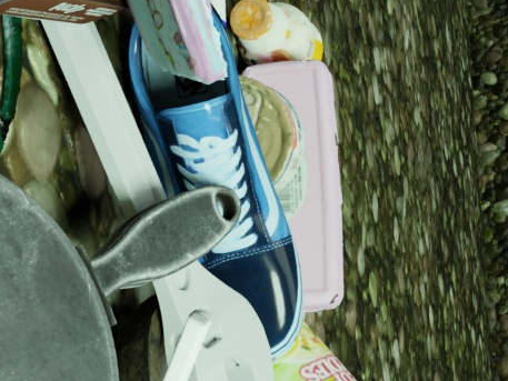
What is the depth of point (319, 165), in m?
0.784
